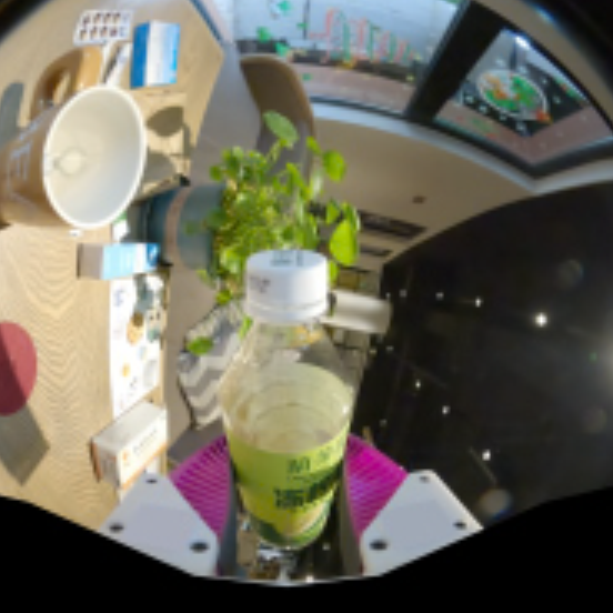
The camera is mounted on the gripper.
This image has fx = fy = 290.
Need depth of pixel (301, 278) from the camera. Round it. 0.08 m
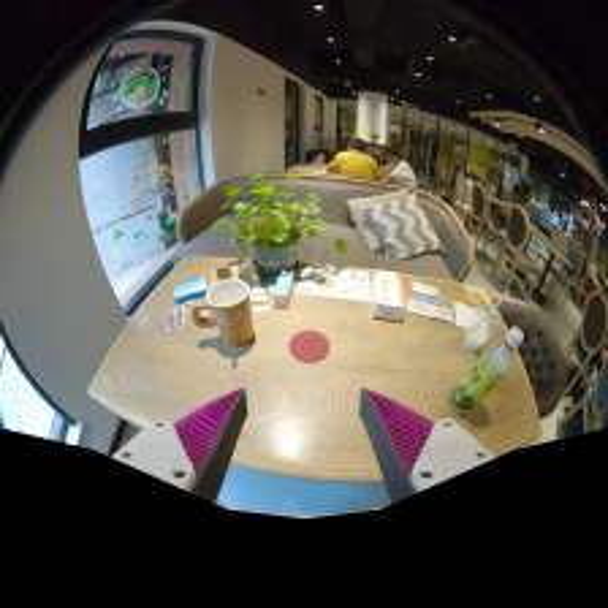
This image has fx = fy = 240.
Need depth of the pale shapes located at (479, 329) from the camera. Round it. 0.47 m
